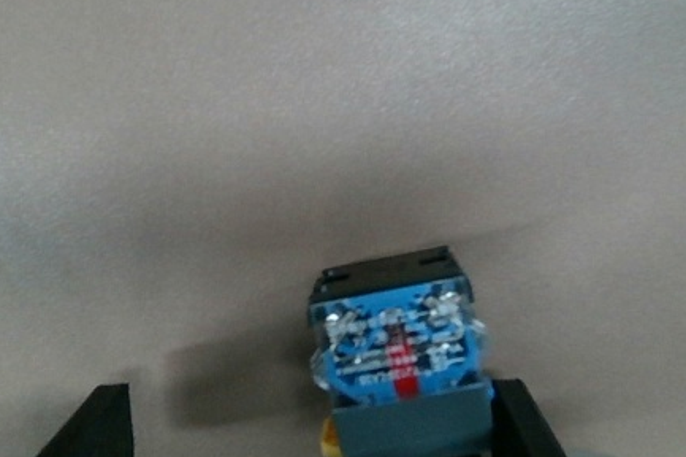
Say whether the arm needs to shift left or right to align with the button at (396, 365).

right

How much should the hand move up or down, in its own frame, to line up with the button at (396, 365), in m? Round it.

up: 0.02 m

